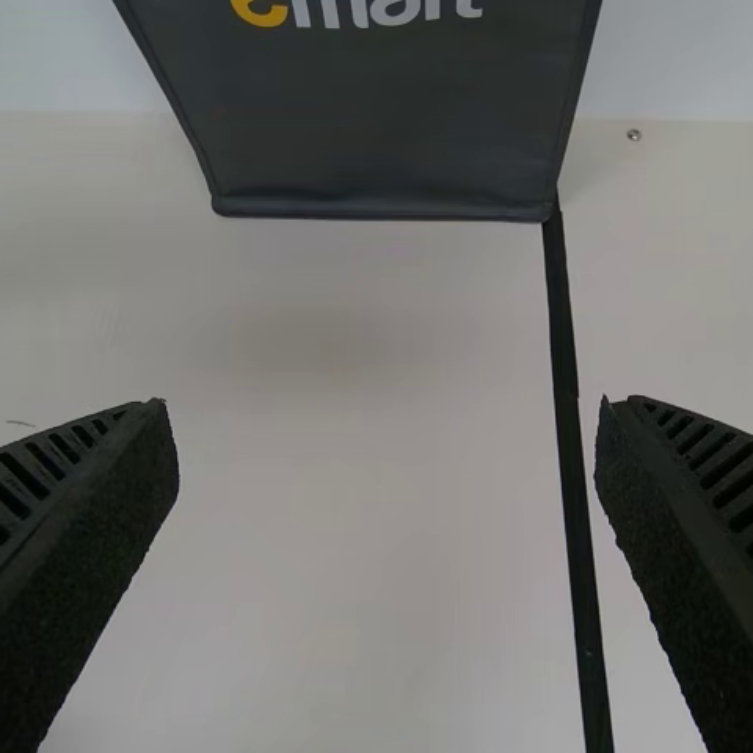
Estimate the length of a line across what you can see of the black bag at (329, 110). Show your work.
True size ≈ 28.6 cm
Edge pixels: (174, 110), (573, 110)
Size in pixels = 573 − 174 = 399 px
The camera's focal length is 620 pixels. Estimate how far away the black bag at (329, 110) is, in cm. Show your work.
Depth = focal length × true size ÷ size in pixels = 620 × 28.6 ÷ 399 = 44.4 cm
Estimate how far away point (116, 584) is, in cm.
9.1
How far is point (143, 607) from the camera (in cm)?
40.1
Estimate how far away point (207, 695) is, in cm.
38.0
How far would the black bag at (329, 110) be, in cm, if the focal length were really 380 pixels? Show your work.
Depth = focal length × true size ÷ size in pixels = 380 × 28.6 ÷ 399 = 27.2 cm
